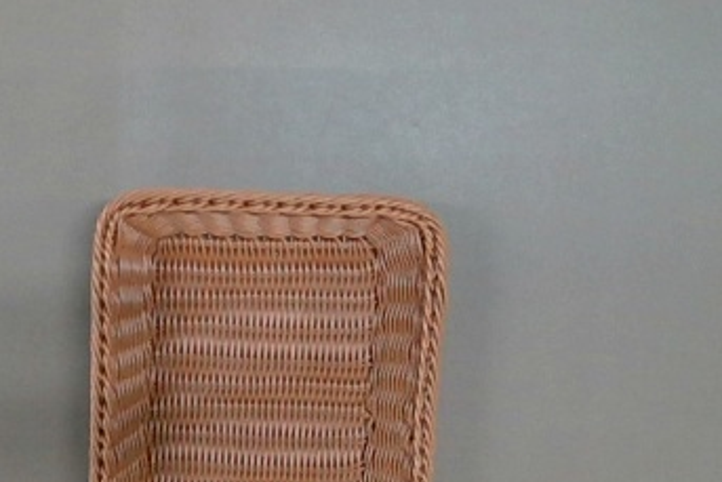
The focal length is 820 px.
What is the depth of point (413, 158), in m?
0.61
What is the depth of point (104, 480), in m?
0.59
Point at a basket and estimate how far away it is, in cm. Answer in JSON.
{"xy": [268, 323], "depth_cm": 62.6}
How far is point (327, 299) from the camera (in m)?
0.62
